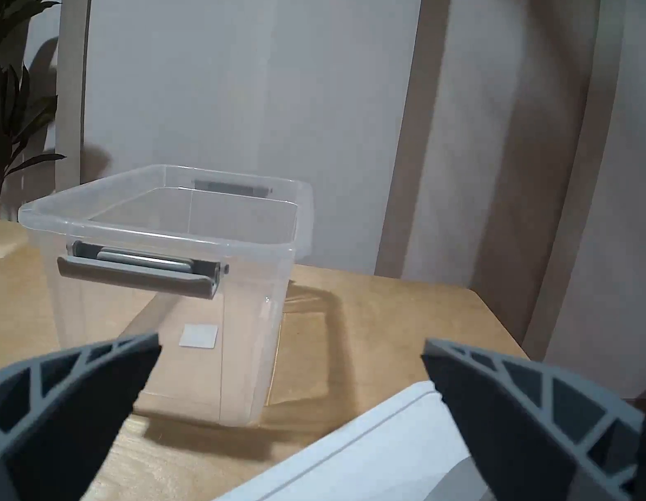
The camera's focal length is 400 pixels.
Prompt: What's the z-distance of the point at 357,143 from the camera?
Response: Approx. 1437 millimeters.

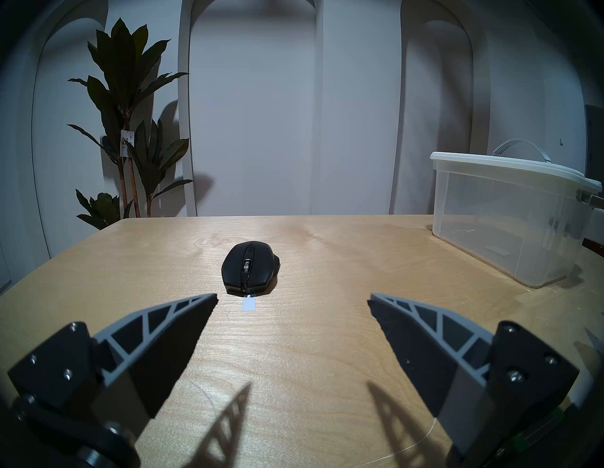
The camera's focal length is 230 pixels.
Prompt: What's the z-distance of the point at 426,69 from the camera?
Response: Approx. 1478 millimeters.

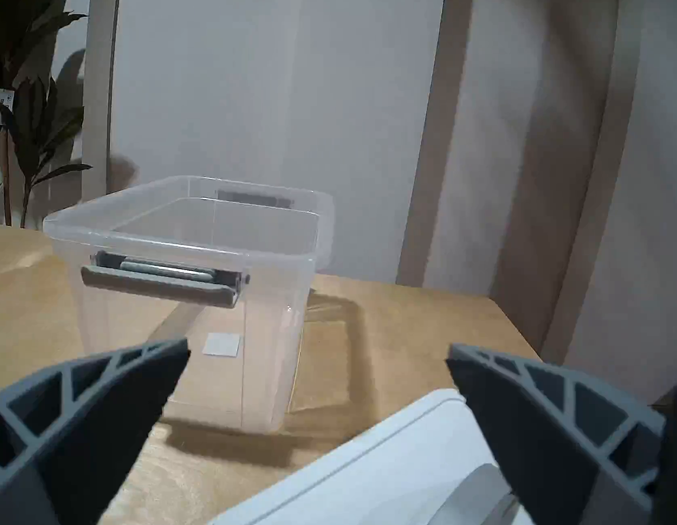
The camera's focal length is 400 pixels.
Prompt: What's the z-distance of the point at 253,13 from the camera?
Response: Approx. 1435 millimeters.

